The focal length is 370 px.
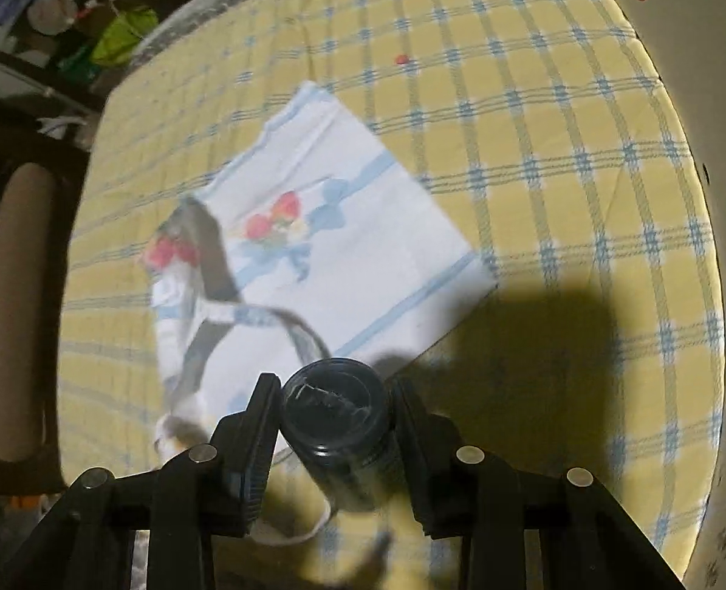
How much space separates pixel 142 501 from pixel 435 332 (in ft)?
0.504

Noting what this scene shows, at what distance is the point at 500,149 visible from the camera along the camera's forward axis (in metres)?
0.188

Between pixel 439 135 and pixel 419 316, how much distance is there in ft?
0.347

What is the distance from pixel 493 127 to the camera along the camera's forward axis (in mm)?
191

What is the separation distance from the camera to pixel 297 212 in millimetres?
225

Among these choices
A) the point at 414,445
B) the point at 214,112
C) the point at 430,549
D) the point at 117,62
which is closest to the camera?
the point at 414,445

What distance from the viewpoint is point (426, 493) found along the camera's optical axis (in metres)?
0.071

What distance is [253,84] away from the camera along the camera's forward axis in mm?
271

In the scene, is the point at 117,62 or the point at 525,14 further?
the point at 117,62

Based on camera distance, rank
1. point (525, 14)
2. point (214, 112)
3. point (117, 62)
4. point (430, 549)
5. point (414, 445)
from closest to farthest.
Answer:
point (414, 445), point (430, 549), point (525, 14), point (214, 112), point (117, 62)

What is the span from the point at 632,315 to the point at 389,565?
183mm

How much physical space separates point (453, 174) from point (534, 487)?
0.168 meters

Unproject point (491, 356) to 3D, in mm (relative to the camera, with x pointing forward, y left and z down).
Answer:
(175, -63, 30)

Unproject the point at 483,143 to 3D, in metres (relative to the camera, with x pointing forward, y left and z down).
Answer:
(0.192, -0.070, -0.085)

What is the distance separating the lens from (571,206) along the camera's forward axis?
6.64 inches

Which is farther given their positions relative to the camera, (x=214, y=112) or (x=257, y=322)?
(x=214, y=112)

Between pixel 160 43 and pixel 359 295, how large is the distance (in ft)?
1.583

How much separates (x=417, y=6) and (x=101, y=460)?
507 millimetres

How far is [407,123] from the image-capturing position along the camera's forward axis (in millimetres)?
212

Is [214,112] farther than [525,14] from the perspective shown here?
Yes

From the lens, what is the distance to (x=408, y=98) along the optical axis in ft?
0.707

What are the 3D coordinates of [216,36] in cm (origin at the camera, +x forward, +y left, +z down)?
(31.7, 15.6, -28.5)

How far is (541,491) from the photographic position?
2.69 inches
